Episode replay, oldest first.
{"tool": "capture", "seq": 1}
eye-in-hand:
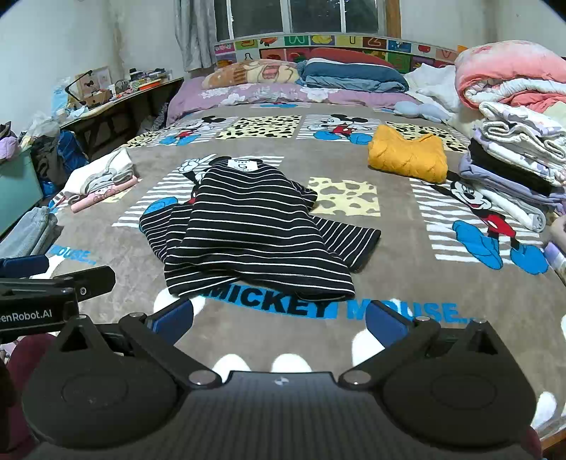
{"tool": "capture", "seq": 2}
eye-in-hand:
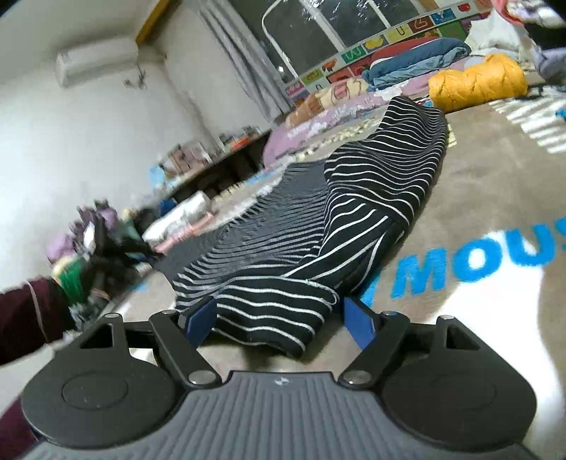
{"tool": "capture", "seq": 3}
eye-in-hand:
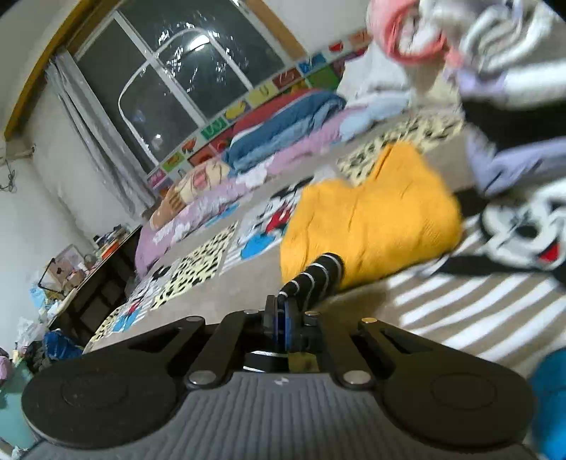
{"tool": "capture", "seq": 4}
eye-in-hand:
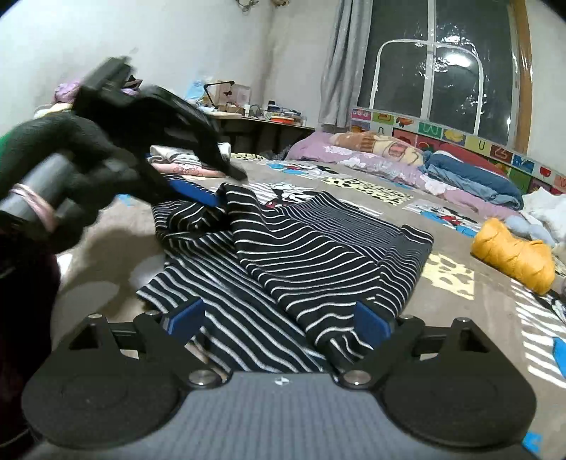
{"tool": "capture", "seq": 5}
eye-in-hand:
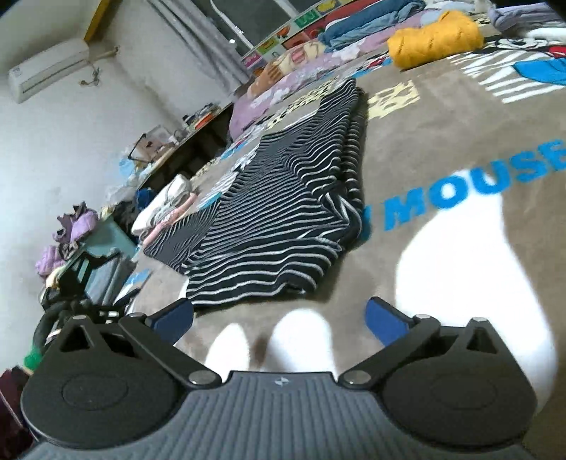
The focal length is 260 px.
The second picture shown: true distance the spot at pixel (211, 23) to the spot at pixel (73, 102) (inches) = 51.7
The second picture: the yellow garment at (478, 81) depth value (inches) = 10.5
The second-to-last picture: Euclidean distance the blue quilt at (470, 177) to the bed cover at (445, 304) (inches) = 44.1
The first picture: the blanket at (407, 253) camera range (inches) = 14.1
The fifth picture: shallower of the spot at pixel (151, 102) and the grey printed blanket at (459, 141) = grey printed blanket at (459, 141)
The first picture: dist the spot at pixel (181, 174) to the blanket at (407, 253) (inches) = 22.1
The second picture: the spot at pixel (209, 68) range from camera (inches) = 75.4
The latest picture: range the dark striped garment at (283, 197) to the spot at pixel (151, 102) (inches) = 98.5
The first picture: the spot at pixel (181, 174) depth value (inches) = 25.2
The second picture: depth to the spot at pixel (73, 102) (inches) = 57.9
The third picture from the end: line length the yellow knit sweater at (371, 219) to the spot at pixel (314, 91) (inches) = 37.0
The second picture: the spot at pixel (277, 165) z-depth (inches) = 40.3
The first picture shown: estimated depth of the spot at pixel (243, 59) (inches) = 60.1
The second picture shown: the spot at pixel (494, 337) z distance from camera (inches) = 2.7
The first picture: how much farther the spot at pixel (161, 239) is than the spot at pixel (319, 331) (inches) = 5.0
